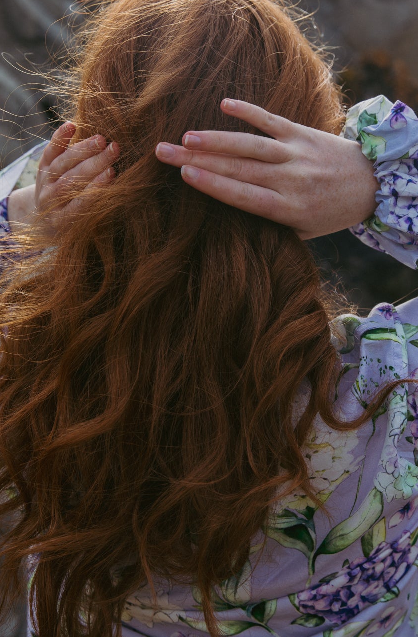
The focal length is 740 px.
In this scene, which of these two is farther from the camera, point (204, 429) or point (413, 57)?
point (413, 57)

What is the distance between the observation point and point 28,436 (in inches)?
33.4

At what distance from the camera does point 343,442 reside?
81 cm

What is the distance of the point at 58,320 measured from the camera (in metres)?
0.81

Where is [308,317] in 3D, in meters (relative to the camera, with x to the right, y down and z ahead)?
(0.10, 0.00, 0.77)

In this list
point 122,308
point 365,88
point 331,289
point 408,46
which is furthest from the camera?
point 408,46

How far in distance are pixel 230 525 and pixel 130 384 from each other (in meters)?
0.19

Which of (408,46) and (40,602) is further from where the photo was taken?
(408,46)

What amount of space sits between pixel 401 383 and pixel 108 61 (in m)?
0.48

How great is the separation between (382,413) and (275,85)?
0.38 m

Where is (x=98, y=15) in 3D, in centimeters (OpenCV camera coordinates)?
(-15, -41, 101)

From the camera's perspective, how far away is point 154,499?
832mm

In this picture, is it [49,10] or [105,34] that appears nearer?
[105,34]

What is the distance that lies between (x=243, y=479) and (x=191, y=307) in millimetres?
192

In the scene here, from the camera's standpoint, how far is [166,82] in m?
0.78

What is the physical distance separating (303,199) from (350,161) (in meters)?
0.09

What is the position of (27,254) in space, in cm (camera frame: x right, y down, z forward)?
(-22, -8, 91)

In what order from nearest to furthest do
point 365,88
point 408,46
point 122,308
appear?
point 122,308, point 365,88, point 408,46

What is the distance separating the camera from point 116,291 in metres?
0.80

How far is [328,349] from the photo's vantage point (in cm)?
79

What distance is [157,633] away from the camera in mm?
935

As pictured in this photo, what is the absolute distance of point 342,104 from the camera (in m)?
1.04

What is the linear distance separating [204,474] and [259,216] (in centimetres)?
28
